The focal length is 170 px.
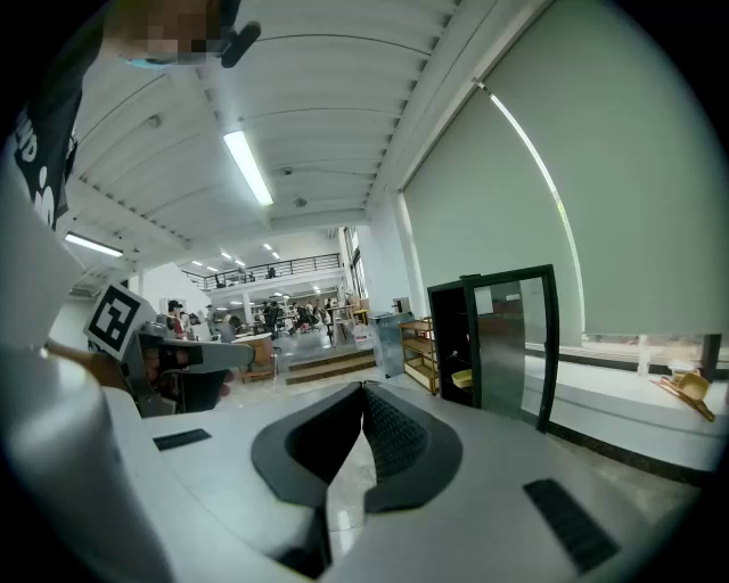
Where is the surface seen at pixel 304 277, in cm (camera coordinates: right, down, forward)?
(-177.8, -49.6, 497.7)

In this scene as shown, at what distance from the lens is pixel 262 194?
5.912ft

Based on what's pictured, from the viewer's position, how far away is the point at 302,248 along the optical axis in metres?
5.08

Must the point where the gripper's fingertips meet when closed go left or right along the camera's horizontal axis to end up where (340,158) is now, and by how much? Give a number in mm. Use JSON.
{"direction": "left", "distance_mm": 314}

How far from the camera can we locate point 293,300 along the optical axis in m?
4.93

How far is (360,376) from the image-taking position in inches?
93.38

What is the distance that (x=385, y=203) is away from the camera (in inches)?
102.18

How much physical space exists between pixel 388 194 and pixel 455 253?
1.48 m

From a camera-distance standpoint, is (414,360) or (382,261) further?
(382,261)

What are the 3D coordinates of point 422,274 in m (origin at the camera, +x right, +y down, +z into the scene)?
(0.812, -0.264, 2.326)

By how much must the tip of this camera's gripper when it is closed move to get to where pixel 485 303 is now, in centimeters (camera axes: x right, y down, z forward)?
(51.5, -1.3, 52.3)

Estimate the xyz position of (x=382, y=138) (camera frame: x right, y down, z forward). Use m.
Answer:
(0.226, -1.945, 1.707)

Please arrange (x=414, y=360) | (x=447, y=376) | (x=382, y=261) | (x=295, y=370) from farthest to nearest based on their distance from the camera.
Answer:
(x=382, y=261) > (x=295, y=370) > (x=414, y=360) > (x=447, y=376)

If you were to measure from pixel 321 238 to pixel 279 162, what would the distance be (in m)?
3.47

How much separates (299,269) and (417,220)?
392.4cm

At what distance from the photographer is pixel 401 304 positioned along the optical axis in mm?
2489

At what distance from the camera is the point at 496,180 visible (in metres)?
1.00

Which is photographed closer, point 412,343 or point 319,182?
point 412,343

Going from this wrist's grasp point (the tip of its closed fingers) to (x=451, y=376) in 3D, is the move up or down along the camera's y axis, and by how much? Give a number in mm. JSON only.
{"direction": "down", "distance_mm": 480}

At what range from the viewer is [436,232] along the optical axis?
73.60 inches

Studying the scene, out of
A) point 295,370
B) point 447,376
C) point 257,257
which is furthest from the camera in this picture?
point 257,257

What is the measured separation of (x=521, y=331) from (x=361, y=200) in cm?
325.8

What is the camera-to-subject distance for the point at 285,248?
4.98 m

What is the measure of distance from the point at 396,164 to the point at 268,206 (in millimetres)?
2169

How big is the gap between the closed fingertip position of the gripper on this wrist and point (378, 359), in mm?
2472

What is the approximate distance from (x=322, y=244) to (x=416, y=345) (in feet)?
14.26

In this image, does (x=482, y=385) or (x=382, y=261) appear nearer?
(x=482, y=385)
